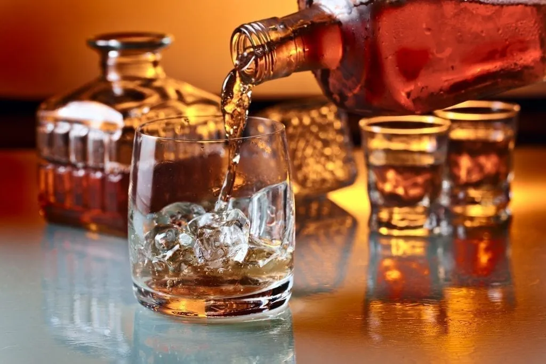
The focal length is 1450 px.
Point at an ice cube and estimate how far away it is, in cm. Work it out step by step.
Position in the image: (221, 237)
Opposite edges: (195, 253), (248, 220)
Size in the image = sqrt((248 - 195)**2 + (253 - 220)**2) = 62 px
True size ~ 3.1 cm
Depth = focal length * true size / size in the image = 1450 * 3.1 / 62 = 72.5 cm
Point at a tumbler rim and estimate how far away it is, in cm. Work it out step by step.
Position in the image: (207, 119)
Opposite edges: (136, 129), (284, 128)
Size in the image = sqrt((284 - 136)**2 + (129 - 128)**2) = 148 px
True size ~ 7.7 cm
Depth = focal length * true size / size in the image = 1450 * 7.7 / 148 = 75.4 cm
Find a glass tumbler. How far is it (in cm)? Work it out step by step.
Position in the image: (204, 232)
Opposite edges: (201, 117), (219, 315)
Size in the image = sqrt((219 - 201)**2 + (315 - 117)**2) = 199 px
True size ~ 10.0 cm
Depth = focal length * true size / size in the image = 1450 * 10.0 / 199 = 72.9 cm
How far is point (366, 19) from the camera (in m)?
0.748
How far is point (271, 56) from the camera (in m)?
0.724
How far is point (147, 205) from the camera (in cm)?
72.7
